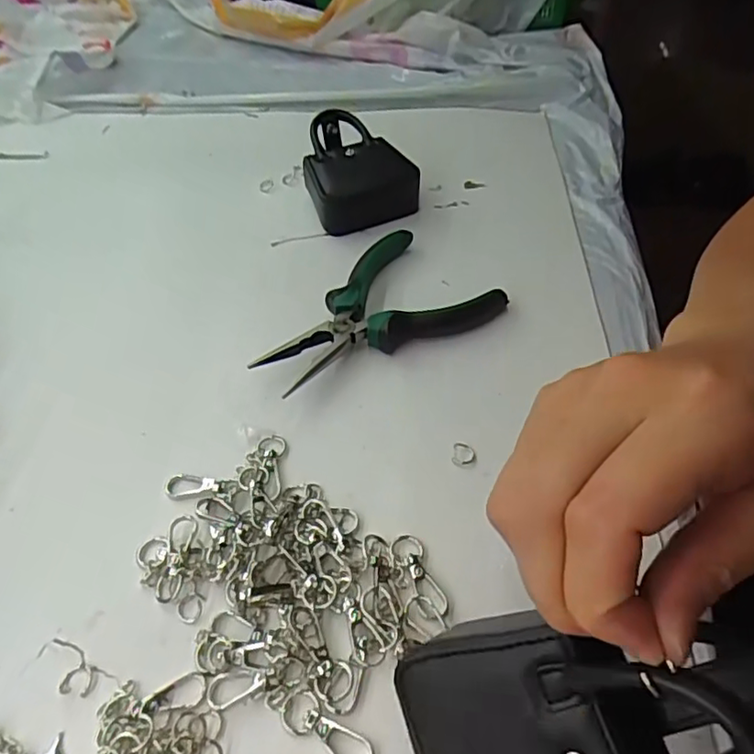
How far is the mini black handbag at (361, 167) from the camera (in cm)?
46.0
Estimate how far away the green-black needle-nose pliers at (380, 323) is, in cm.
36.8
